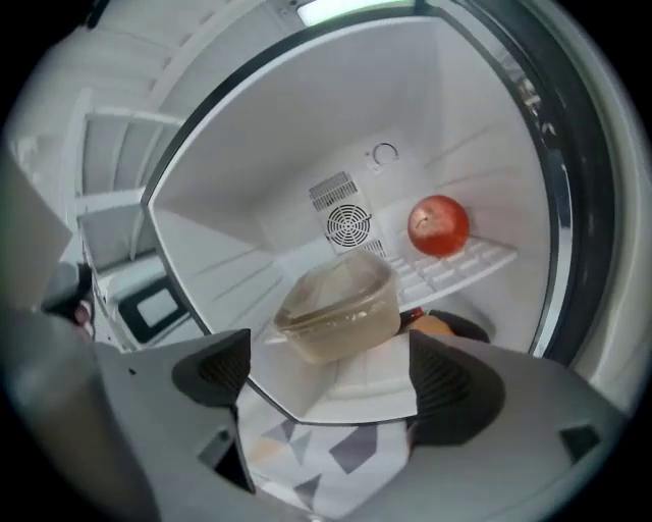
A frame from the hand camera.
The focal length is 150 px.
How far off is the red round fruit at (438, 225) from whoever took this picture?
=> ~0.155 meters
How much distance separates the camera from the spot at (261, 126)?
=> ~0.130 meters
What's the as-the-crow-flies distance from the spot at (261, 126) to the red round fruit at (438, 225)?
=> ~0.229 meters
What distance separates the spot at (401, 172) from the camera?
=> ~0.246 meters
